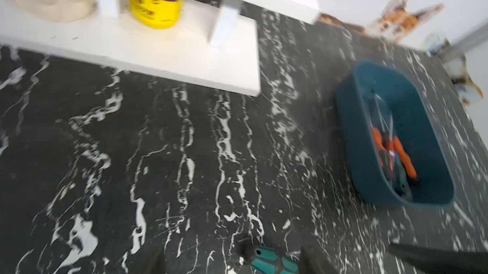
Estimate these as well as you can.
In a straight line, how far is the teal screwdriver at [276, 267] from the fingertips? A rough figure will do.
approximately 8 in

